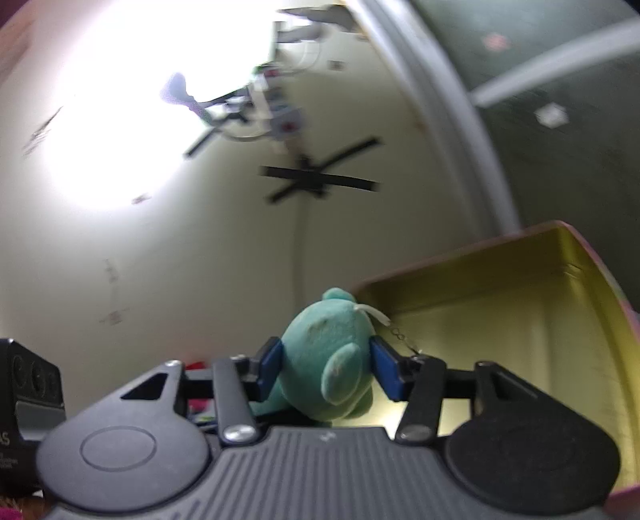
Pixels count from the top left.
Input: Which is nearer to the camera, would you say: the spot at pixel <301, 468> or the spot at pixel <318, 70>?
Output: spot at pixel <301, 468>
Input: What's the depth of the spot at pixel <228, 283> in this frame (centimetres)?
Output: 51.8
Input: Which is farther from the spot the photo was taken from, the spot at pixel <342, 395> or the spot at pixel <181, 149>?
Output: spot at pixel <181, 149>
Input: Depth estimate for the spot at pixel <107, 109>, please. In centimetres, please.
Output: 40.0
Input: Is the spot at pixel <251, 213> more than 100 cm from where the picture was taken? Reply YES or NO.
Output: NO.
